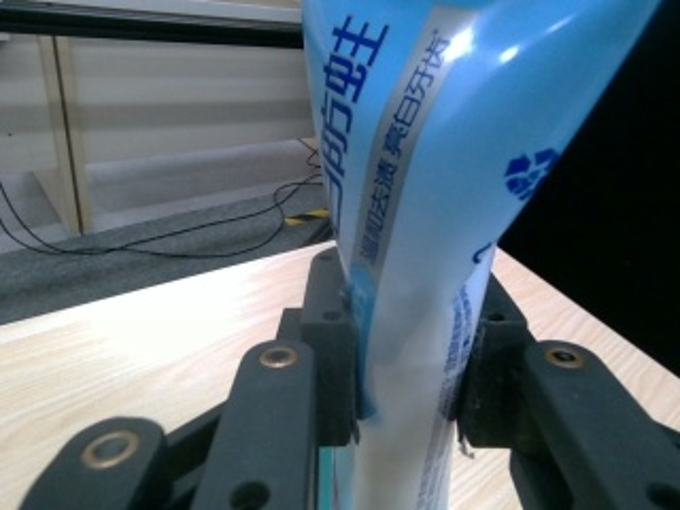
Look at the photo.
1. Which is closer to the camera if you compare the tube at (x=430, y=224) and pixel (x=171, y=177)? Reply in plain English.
That would be the tube at (x=430, y=224).
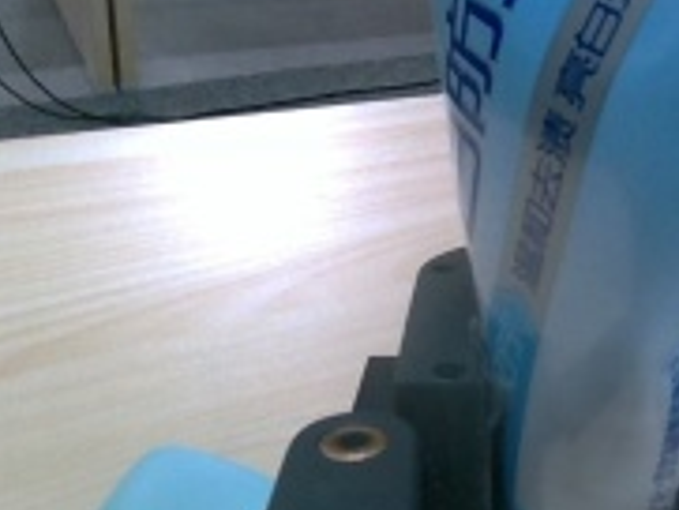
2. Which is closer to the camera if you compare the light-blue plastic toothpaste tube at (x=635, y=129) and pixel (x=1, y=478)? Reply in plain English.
That would be the light-blue plastic toothpaste tube at (x=635, y=129).
